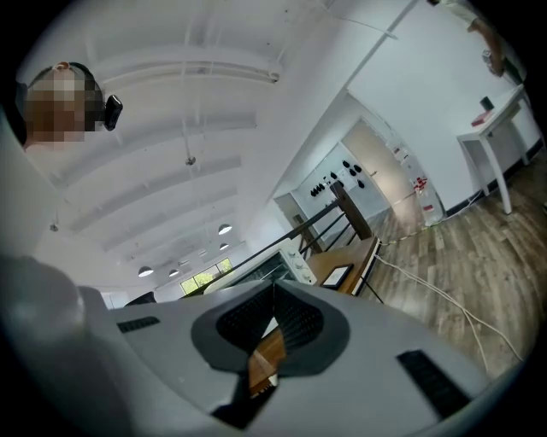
> Is pixel 314,125 nearer than 0.8 m to the camera or not?
No.
> Point to any table.
342,260
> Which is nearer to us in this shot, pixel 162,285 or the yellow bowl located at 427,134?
Yellow bowl not visible.
> I'm trying to figure out if pixel 175,261 or pixel 267,197 is closer to the camera. Which?
Pixel 267,197.
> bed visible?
No.
